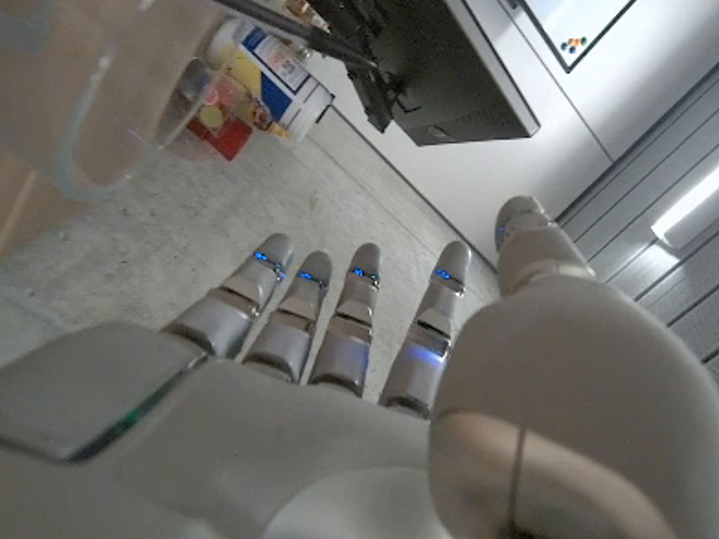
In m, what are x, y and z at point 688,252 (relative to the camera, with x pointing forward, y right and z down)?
(1.499, 1.340, -0.065)

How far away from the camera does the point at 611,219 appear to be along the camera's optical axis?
1.96 metres

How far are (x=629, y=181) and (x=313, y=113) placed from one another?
1953mm

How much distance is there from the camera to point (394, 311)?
1.00 metres

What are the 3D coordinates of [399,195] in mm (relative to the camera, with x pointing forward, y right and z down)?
(1929, 201, -319)

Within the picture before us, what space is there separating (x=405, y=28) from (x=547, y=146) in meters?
1.75

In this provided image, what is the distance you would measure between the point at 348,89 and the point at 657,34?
155.8 centimetres

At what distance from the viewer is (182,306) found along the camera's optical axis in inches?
21.37

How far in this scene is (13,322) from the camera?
0.40 m

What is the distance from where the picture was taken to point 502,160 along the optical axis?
7.278 ft

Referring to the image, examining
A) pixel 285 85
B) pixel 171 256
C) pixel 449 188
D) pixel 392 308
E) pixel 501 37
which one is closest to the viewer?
pixel 171 256

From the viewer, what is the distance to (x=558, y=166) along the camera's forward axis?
2.20 meters

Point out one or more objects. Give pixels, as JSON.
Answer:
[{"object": "cup", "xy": [35, 78]}, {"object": "pen", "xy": [284, 22]}]

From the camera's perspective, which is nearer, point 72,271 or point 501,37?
point 72,271

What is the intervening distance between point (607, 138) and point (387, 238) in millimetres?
1591

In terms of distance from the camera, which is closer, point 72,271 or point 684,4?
point 72,271

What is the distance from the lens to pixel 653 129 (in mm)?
2065

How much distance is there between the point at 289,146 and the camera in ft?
4.06
